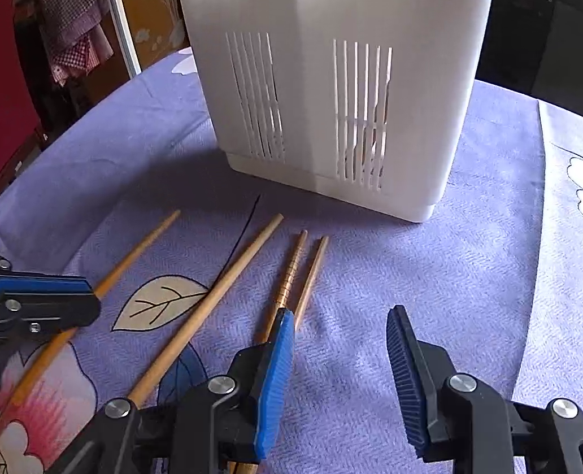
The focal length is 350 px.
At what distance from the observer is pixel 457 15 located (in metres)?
0.087

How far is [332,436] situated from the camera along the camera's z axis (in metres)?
0.119

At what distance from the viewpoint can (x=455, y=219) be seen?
0.581ft

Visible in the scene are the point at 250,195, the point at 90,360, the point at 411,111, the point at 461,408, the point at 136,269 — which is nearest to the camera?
the point at 461,408

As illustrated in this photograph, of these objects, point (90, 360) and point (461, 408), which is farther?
point (90, 360)

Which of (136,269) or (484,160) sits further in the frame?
(484,160)

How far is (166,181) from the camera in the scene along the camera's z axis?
0.222m

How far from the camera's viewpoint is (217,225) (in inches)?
7.60

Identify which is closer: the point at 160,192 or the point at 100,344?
the point at 100,344

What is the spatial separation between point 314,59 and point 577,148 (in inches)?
9.36

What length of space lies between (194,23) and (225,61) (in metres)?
0.026

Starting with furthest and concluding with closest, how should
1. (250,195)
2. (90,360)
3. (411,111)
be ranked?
(250,195), (90,360), (411,111)

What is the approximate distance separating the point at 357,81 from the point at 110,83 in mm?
1392

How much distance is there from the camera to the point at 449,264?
0.522 feet

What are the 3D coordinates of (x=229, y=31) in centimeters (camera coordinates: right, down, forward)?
(-3.1, -9.2, 13.6)

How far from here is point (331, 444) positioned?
117mm

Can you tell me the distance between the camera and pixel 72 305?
13.3 cm

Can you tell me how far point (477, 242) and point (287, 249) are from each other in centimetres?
10.0

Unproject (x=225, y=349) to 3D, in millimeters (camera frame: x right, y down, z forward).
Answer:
(-30, 49, 147)

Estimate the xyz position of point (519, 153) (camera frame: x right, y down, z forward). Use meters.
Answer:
(0.162, -0.061, 0.206)

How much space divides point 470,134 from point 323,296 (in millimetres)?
167

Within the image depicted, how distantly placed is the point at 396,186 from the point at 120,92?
0.338m

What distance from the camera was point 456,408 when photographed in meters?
0.068
